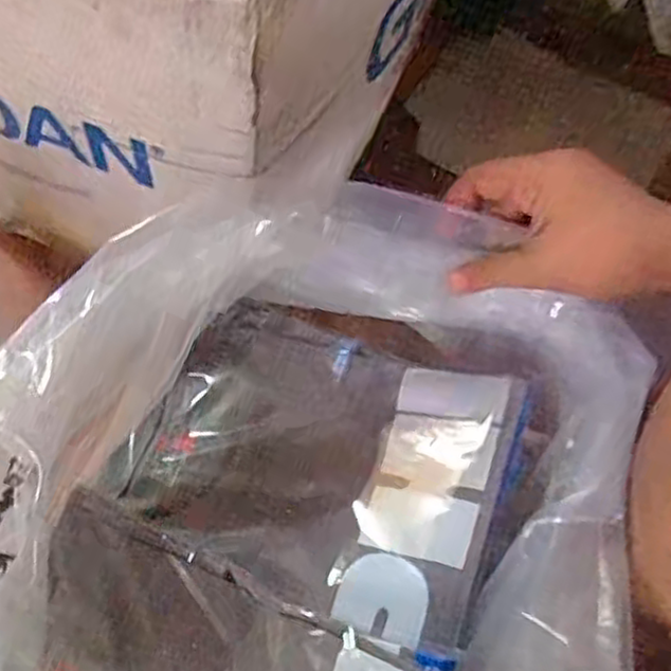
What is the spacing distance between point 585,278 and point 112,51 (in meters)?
0.287

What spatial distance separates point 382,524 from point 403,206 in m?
0.212

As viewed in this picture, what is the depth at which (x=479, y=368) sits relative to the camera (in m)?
0.575

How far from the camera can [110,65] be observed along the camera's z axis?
0.452 metres

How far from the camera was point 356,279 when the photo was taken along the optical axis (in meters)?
0.490

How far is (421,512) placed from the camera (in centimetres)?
52.8

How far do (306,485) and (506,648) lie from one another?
0.171 metres

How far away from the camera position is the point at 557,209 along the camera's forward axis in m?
0.446

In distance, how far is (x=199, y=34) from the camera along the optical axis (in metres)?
0.417

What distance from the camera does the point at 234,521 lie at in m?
0.539

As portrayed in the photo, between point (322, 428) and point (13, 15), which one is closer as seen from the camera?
point (13, 15)

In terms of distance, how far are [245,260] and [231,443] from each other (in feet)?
0.533

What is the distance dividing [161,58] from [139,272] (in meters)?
0.115

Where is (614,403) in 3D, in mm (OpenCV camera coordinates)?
(164, 46, 494)

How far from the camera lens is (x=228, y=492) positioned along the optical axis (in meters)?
0.548

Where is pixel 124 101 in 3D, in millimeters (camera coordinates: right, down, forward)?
(-131, -140, 478)

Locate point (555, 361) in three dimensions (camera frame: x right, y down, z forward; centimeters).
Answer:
(13.6, 2.1, 52.1)

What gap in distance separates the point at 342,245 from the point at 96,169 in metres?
0.205

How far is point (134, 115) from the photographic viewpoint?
19.19 inches

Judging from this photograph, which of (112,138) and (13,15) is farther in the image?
(112,138)
